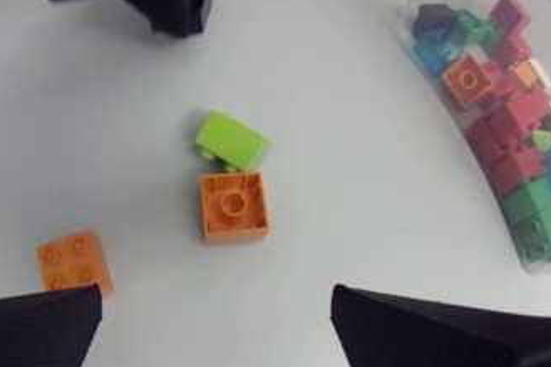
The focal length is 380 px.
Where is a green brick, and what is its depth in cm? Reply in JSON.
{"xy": [230, 143], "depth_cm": 19.2}
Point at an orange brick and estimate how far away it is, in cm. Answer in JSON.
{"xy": [71, 257], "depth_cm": 17.8}
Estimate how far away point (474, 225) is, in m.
0.216
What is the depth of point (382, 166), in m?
0.227
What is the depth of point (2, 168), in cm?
21.3
